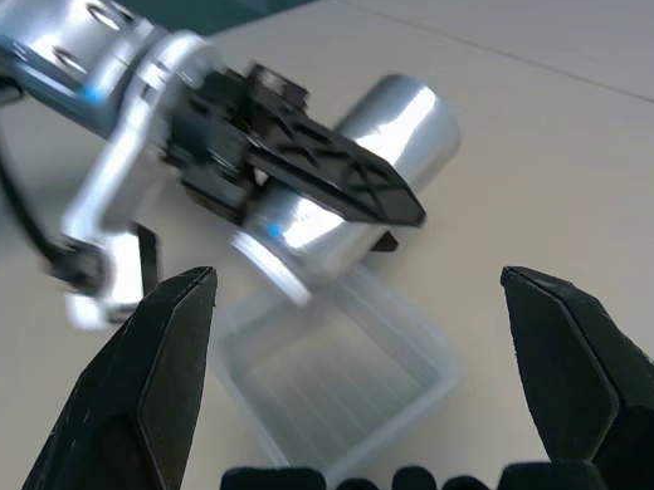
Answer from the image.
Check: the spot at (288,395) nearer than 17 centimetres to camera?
no

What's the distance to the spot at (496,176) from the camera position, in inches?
16.8 inches

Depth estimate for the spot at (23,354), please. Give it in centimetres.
33.0 centimetres

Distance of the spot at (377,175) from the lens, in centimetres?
22.3 centimetres

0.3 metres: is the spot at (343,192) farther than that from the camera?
no

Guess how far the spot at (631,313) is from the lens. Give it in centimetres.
30.0 centimetres

